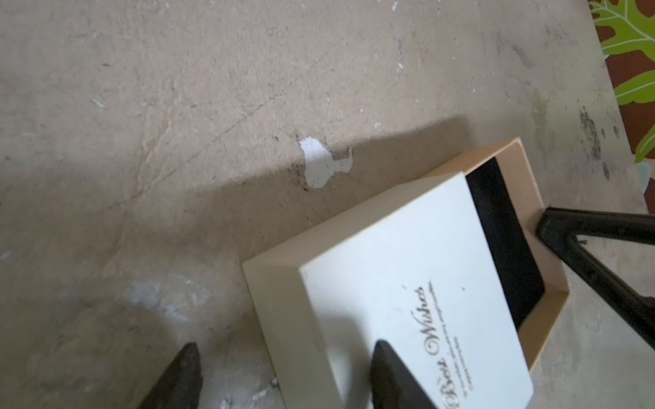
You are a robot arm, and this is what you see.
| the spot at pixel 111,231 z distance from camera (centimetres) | 9.2 |
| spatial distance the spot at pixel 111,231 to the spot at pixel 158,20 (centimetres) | 6.9 |
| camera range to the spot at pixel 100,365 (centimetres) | 8.8 |
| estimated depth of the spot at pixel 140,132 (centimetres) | 9.9 |
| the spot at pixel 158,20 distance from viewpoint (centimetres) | 10.6 |
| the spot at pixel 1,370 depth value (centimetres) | 7.5 |
